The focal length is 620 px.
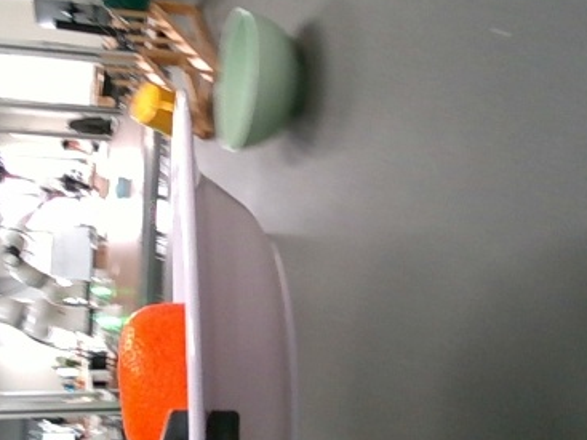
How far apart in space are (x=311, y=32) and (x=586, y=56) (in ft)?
1.108

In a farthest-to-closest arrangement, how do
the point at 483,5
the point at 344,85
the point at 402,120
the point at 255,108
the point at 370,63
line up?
1. the point at 255,108
2. the point at 344,85
3. the point at 370,63
4. the point at 402,120
5. the point at 483,5

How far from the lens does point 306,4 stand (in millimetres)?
582

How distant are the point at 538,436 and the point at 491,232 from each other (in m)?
0.096

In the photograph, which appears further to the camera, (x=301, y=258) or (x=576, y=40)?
(x=301, y=258)

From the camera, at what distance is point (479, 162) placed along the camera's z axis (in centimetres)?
32.8

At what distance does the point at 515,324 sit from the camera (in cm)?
29.5

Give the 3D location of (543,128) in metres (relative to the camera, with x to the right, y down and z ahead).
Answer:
(0.110, -0.040, 0.287)

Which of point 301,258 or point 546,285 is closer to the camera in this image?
point 546,285

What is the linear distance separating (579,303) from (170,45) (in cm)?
95.5

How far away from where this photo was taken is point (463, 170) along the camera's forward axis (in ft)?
1.121

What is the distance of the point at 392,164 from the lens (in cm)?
41.5

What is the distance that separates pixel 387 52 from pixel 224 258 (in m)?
0.288

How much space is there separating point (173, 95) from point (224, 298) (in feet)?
2.785

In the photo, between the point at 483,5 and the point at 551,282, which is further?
the point at 483,5

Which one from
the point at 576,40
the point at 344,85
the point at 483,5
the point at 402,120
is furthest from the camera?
the point at 344,85

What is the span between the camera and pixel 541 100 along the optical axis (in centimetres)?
28.9

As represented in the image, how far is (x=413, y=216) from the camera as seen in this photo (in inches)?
15.24

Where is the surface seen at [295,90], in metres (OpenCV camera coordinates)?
(0.000, -0.117, 0.568)

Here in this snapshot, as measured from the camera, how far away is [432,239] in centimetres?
36.4

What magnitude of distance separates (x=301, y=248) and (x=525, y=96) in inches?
11.71

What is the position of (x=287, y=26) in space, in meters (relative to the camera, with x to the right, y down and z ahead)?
(-0.008, -0.196, 0.636)

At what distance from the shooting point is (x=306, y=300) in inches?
21.52
